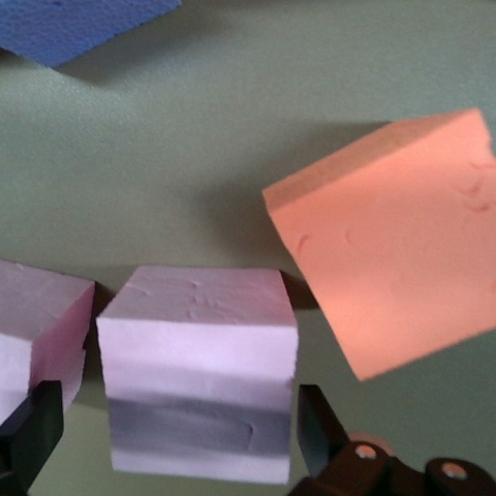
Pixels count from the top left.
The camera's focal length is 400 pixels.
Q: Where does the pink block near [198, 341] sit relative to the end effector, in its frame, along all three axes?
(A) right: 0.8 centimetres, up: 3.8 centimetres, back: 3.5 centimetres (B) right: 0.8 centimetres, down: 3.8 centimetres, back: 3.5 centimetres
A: A
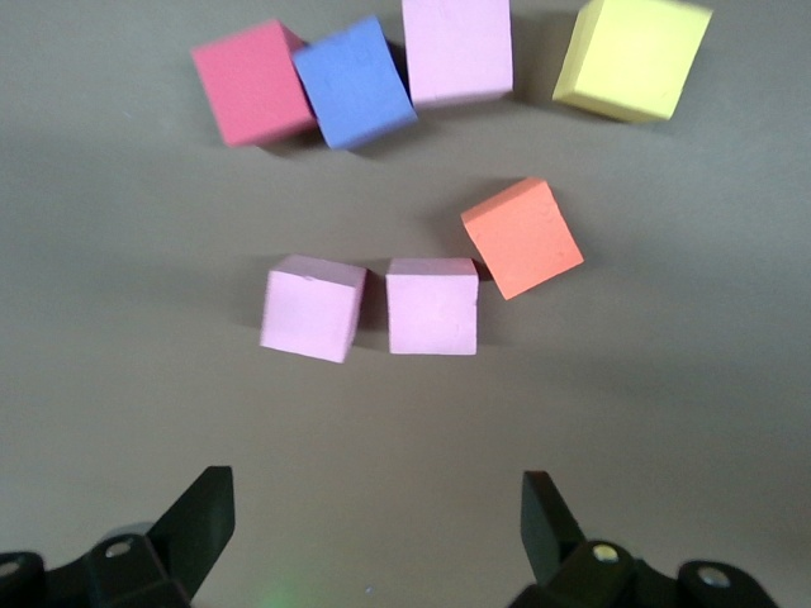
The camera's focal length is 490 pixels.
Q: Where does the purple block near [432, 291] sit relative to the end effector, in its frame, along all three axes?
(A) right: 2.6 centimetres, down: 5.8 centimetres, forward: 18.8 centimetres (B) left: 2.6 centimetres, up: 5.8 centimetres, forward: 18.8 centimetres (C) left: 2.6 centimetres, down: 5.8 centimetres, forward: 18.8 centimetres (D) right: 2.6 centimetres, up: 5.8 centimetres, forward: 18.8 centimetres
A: D
